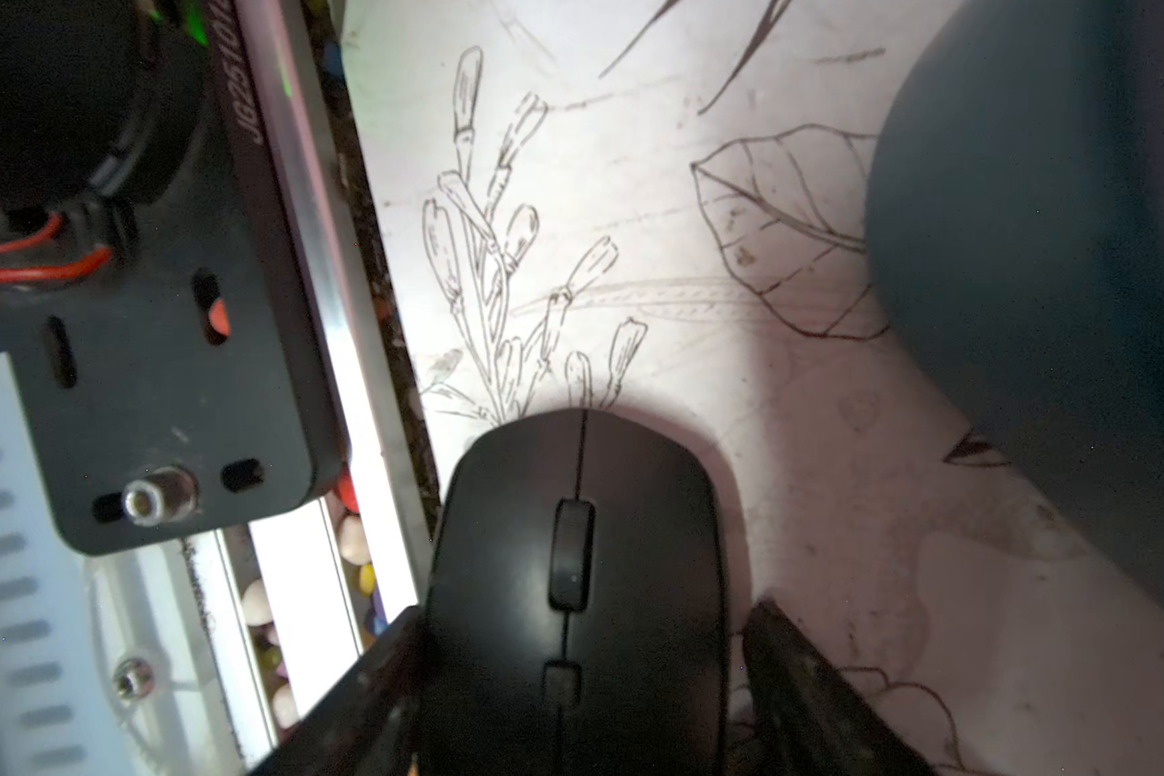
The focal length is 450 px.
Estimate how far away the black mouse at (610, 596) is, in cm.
8.4
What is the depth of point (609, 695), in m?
0.077
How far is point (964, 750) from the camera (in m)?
0.096
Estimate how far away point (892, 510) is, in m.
0.095
